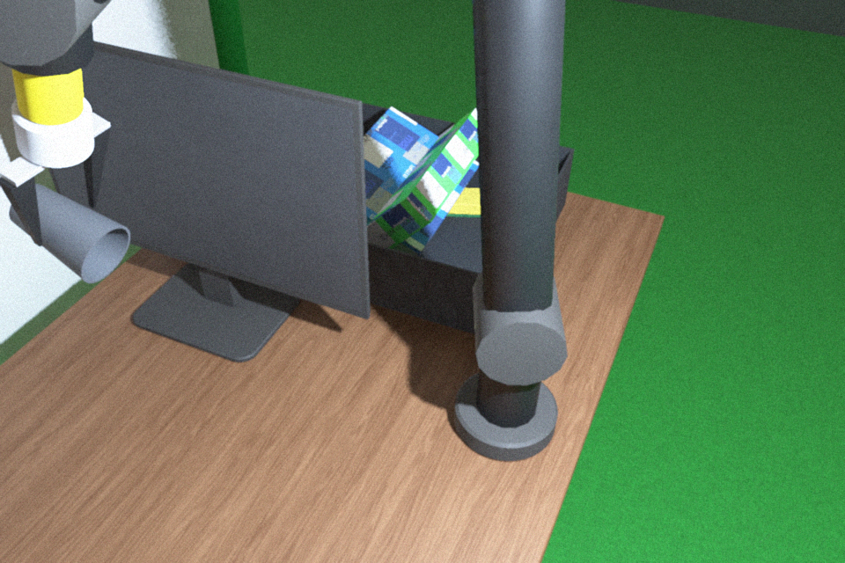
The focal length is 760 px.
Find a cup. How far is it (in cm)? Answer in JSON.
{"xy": [78, 235], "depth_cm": 80.0}
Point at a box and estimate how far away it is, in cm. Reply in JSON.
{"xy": [427, 186], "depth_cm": 116.6}
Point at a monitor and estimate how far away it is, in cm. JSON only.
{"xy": [229, 194], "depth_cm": 101.7}
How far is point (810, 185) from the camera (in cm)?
283.9
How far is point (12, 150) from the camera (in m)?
1.237
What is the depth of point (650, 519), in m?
1.755
